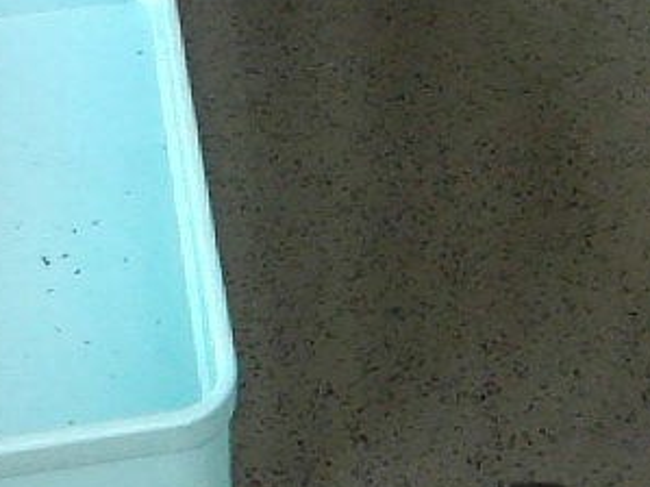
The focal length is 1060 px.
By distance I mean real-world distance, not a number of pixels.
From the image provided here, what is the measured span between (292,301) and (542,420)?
9.9cm

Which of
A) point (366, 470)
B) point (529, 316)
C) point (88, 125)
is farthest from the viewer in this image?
point (88, 125)

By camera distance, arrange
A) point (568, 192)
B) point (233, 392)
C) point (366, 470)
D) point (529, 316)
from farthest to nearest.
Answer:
point (568, 192) > point (529, 316) > point (366, 470) > point (233, 392)

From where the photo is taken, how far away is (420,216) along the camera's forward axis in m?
0.418

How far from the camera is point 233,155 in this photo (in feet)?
1.456

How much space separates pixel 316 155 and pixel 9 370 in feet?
0.501

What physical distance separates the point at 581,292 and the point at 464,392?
6.2cm

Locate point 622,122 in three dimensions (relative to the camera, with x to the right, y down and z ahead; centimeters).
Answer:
(12.1, -4.9, 44.8)

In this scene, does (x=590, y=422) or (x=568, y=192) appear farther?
(x=568, y=192)

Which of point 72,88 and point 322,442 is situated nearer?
point 322,442

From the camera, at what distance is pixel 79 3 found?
0.508 m

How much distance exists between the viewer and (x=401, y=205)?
0.422 m

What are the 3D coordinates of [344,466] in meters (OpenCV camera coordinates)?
(0.006, 0.073, 0.345)

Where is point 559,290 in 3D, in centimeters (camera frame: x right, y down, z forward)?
(8.5, 1.7, 39.2)

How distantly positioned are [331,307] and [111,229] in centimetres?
9.4

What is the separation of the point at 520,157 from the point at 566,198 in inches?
1.08

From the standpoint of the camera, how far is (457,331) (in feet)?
1.248

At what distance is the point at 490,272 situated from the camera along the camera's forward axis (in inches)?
15.67

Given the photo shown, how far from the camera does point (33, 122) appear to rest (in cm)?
45.7

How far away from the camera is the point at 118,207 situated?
42.2 cm

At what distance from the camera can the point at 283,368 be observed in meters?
0.372

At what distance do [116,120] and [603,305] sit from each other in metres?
0.215

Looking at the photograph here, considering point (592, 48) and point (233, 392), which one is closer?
point (233, 392)
